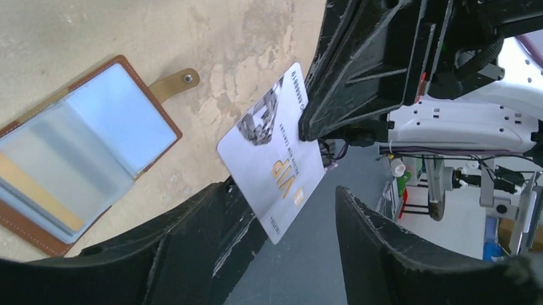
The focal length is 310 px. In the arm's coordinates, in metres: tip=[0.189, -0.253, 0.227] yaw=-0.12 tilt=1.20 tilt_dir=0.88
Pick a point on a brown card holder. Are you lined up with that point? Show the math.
Brown card holder: at (169, 86)
Going straight down, the gripper lands at: (274, 190)
Offset right in the image ≈ 0.074 m, after correcting for the viewing angle (in raw pixels, the point is left of the landing spot)
Offset up in the image ≈ 0.093 m
Image right, in the arm's axes = (cos(yaw), sin(yaw)) = (cos(-0.12), sin(-0.12)) = (0.993, -0.120)
Image up, in the arm's axes = (-sin(yaw), cos(yaw)) = (0.120, 0.993)
Move = offset right × image right + offset up × image up = 0.074 × (0.993, -0.120) + 0.093 × (0.120, 0.993) = (0.085, 0.083) m
Target = tip + move = (0.189, -0.253) + (0.085, 0.083) = (0.274, -0.170) m
Length of the move = √(0.085² + 0.083²) = 0.119 m
Lined up (within 0.02 m)? 0.119 ≥ 0.02, so no
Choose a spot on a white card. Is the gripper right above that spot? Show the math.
White card: at (272, 162)
Going straight down, the gripper lands at: (274, 190)
Offset right in the image ≈ -0.008 m
Offset up in the image ≈ 0.013 m
Image right, in the arm's axes = (cos(yaw), sin(yaw)) = (cos(-0.12), sin(-0.12)) = (0.993, -0.120)
Image up, in the arm's axes = (-sin(yaw), cos(yaw)) = (0.120, 0.993)
Move = offset right × image right + offset up × image up = -0.008 × (0.993, -0.120) + 0.013 × (0.120, 0.993) = (-0.006, 0.014) m
Target = tip + move = (0.189, -0.253) + (-0.006, 0.014) = (0.183, -0.239) m
Length of the move = √((-0.006)² + 0.014²) = 0.015 m
Lined up (within 0.02 m)? 0.015 < 0.02, so yes
